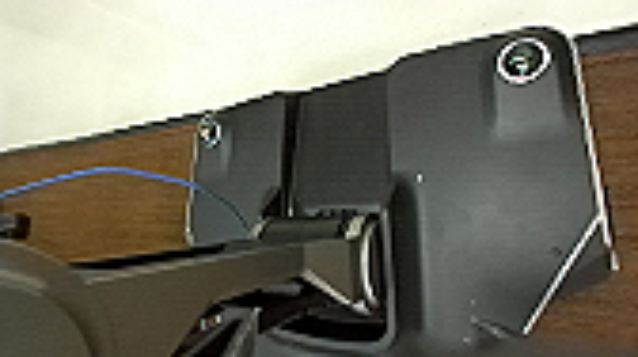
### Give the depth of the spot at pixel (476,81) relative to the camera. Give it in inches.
17.5 inches from the camera.

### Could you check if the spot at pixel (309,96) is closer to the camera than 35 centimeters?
No

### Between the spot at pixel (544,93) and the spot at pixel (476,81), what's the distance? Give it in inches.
Straight line: 3.1 inches.

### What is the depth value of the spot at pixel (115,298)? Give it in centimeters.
Its depth is about 17.0 centimeters.

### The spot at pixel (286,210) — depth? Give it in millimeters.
The camera is 586 millimeters from the spot at pixel (286,210).

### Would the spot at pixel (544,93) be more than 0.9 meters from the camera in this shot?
No

